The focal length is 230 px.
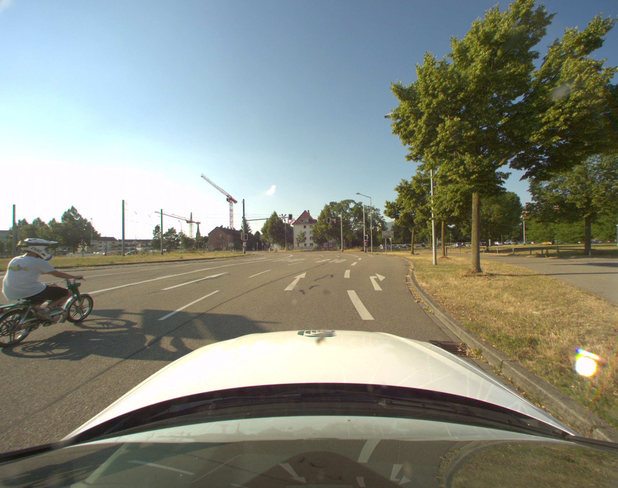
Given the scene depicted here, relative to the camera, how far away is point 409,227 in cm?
3056

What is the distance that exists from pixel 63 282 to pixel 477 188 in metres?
11.4

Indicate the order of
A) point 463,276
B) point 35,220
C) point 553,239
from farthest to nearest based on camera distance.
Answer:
point 35,220, point 553,239, point 463,276

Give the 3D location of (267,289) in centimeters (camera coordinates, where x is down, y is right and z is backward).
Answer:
(161, -157, -798)

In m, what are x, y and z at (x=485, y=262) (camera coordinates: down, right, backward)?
(1.28, 11.15, -15.01)

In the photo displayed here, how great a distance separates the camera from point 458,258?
18.6 meters

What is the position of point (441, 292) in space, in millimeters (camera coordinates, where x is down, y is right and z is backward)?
(1393, 3631, -6527)

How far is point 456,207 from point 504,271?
12.1 feet

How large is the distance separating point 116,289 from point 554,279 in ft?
50.7

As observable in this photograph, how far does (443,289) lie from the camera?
22.8 feet

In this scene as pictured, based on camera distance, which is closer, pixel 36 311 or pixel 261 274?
pixel 36 311

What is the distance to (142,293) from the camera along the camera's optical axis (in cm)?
737

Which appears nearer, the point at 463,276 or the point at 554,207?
the point at 463,276

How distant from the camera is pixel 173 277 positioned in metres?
11.3

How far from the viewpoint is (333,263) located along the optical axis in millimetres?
18536

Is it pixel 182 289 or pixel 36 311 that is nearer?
pixel 36 311

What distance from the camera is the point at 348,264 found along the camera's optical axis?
17.1 meters

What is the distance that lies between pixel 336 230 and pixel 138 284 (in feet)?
157

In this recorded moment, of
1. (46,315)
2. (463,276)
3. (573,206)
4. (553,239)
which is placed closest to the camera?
(46,315)

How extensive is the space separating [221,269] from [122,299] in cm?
806

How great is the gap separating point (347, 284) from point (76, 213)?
93325mm

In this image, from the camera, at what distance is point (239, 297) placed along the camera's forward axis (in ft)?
22.4

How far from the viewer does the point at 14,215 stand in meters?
36.0
